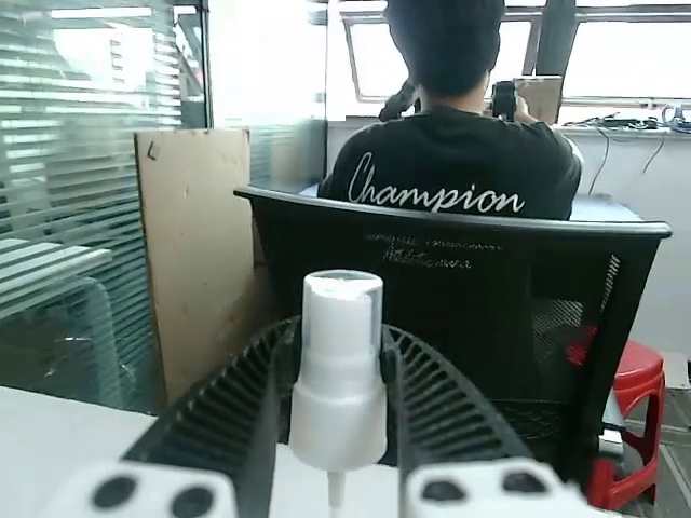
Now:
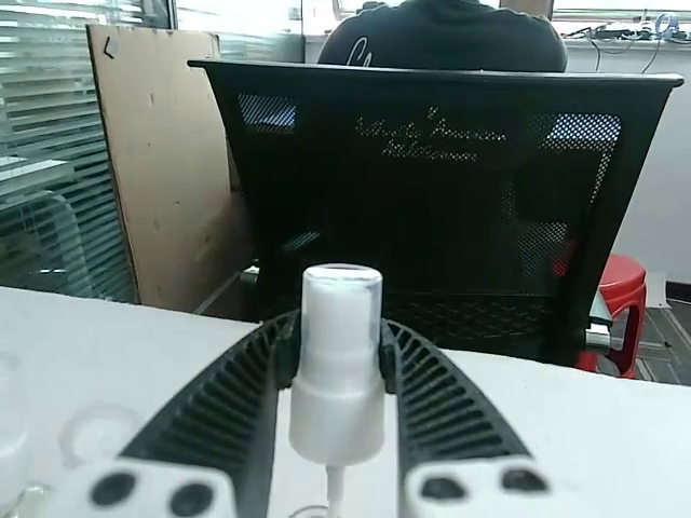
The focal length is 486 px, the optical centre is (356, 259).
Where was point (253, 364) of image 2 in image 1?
on the gripper
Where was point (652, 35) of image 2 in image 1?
[659, 124]
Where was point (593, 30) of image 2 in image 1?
[601, 119]
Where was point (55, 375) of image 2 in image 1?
hidden
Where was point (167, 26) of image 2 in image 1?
[204, 126]
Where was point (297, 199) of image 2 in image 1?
hidden
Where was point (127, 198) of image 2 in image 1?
[159, 284]
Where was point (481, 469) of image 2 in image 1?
on the gripper
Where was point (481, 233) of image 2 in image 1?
[494, 343]
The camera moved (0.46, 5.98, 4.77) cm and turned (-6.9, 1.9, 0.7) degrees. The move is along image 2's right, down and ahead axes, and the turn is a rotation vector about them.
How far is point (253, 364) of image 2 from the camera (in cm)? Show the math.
Match in image 1: it moves with the camera, so can't triangulate
Estimated depth ~ 11.1 cm
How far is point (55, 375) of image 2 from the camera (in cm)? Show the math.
Match in image 1: hidden, so can't triangulate
Estimated depth ~ 36.8 cm
